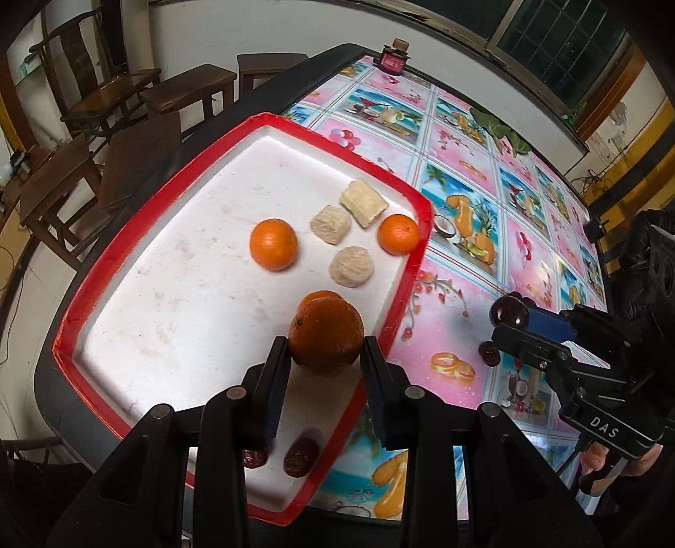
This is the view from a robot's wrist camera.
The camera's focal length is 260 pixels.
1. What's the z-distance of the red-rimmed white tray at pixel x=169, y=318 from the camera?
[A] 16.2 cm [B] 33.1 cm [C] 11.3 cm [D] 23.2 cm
A
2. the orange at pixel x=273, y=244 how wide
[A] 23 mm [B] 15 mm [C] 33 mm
C
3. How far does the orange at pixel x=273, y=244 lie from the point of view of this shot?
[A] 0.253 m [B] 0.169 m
B
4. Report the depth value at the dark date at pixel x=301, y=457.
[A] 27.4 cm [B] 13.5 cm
B
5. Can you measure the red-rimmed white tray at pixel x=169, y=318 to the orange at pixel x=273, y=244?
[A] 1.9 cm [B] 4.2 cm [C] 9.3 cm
C
